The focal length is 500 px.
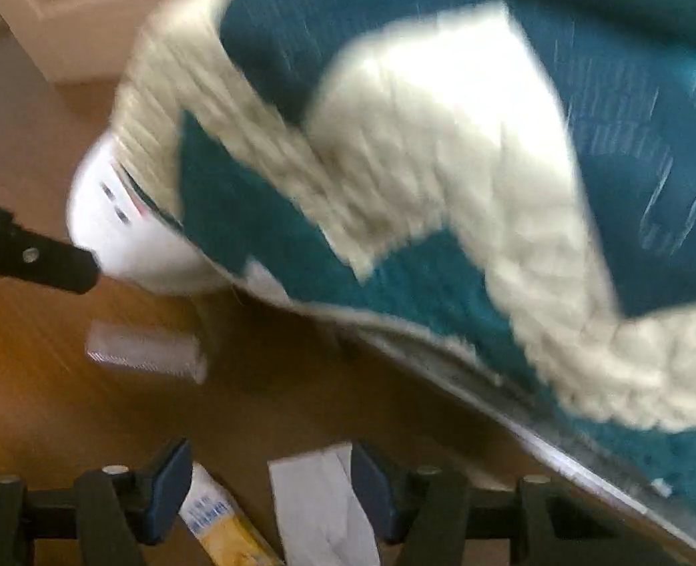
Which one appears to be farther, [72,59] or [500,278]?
[72,59]

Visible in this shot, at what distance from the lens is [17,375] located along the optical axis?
577mm

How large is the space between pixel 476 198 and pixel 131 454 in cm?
49.0

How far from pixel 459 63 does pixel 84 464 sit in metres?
0.567

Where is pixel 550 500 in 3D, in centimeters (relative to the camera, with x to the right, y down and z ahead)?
(4.0, 3.9, 8.2)

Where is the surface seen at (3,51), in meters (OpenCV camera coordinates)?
(-1.154, -0.861, 1.296)

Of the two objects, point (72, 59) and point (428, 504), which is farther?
point (72, 59)

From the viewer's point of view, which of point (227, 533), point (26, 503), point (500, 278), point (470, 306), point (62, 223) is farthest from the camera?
point (62, 223)

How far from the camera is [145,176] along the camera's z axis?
0.299 metres

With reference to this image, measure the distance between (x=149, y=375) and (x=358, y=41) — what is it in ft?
1.611

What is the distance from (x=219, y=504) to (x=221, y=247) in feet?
0.780

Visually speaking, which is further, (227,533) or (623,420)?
(227,533)

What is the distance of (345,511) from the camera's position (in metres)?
0.424

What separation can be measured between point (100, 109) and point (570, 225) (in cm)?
98.6

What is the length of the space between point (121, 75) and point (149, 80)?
861mm

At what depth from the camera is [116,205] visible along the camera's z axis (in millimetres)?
451

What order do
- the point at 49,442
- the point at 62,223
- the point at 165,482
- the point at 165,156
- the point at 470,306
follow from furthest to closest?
the point at 62,223 > the point at 49,442 > the point at 165,156 > the point at 470,306 > the point at 165,482

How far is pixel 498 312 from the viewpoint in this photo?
203 mm

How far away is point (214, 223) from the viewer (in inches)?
11.39

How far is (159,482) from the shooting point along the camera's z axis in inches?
3.67

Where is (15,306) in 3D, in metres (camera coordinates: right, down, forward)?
(-0.507, 0.027, 0.641)

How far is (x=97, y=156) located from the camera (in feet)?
1.638

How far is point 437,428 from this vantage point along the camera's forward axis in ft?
1.533
